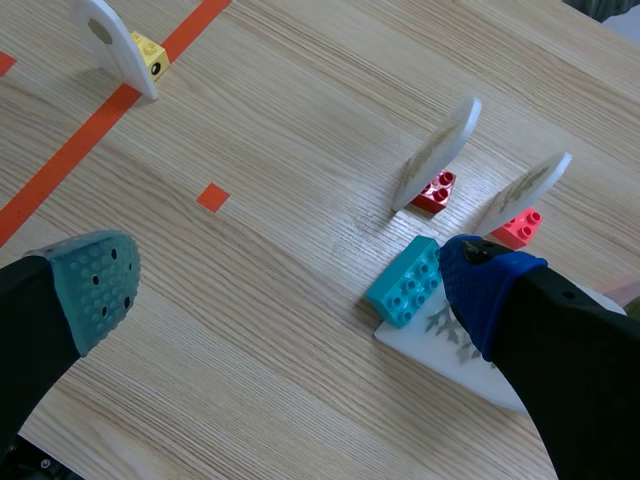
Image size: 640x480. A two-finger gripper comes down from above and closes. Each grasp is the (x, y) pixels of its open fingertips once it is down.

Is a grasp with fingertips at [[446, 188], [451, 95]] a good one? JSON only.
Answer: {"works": true}

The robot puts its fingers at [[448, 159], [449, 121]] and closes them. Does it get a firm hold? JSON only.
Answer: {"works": false, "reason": "too_narrow"}

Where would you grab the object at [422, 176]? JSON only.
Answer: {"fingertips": [[425, 134], [470, 154]]}

